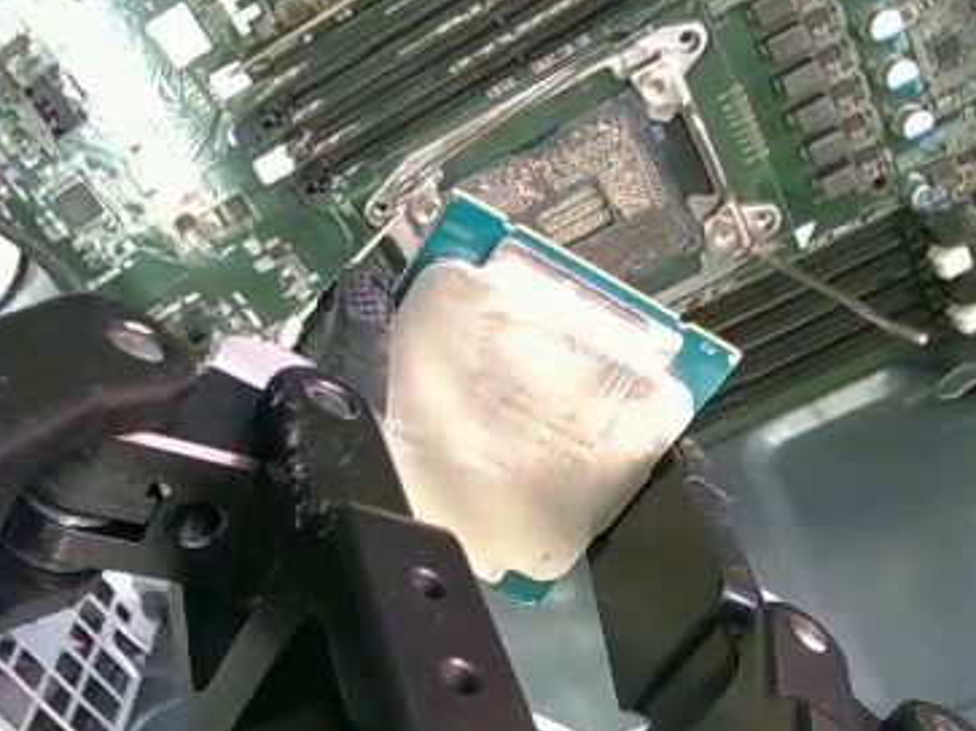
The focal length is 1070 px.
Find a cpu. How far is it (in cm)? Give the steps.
Pixel: (533, 415)
Endpoints: (389, 336), (642, 482)
Apparent span = √((642 - 389)² + (482 - 336)²) = 292 px
Real span ≈ 4.1 cm
Distance from the camera = focal length × real span / apparent span = 1070 × 4.1 / 292 = 15.0 cm
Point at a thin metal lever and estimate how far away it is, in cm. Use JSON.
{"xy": [867, 310], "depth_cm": 31.5}
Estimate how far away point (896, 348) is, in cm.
32.3
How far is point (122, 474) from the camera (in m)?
0.101
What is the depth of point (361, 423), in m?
0.112
